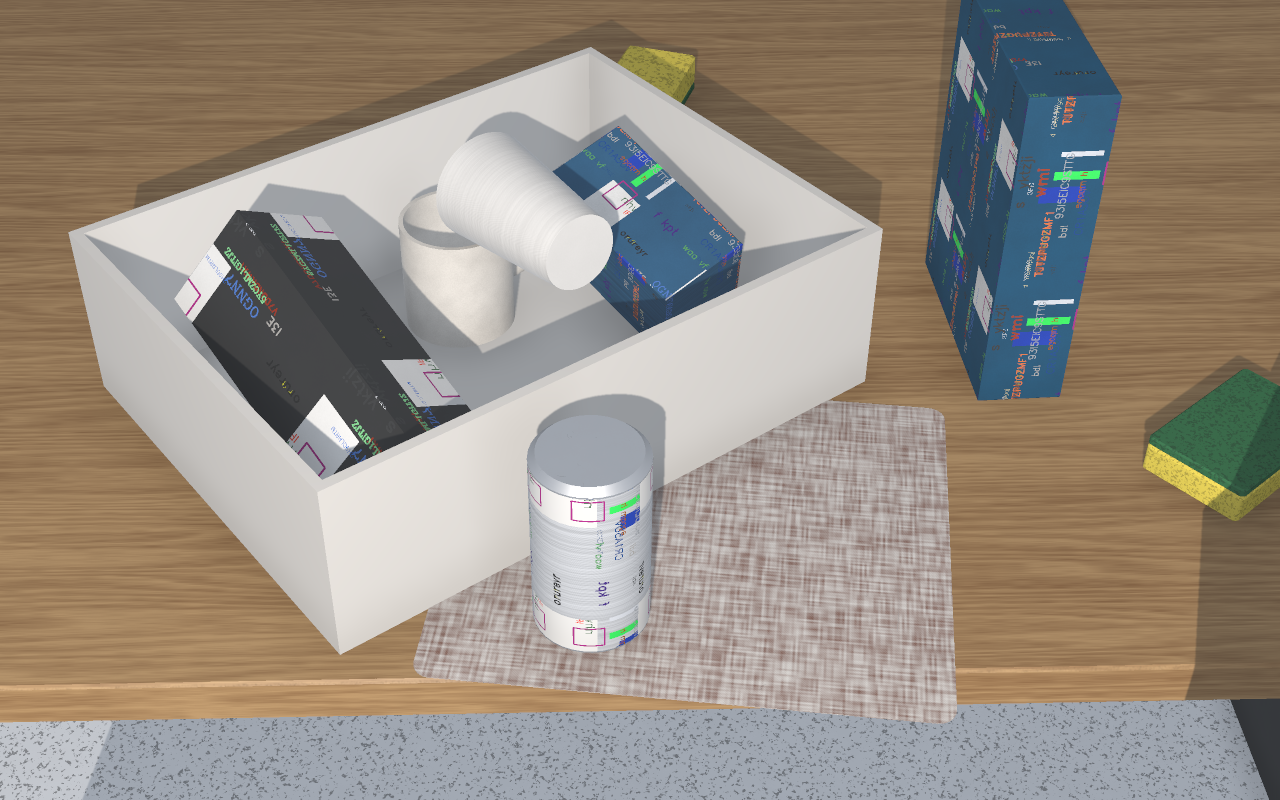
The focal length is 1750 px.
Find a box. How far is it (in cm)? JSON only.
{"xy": [1019, 191], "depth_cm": 104.1}
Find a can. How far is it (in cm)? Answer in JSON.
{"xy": [590, 532], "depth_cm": 90.3}
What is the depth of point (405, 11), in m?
1.568
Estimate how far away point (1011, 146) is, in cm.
104.0
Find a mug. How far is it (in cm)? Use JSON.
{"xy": [452, 281], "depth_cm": 114.2}
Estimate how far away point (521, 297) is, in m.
1.222
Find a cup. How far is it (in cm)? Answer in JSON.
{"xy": [522, 211], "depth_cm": 105.7}
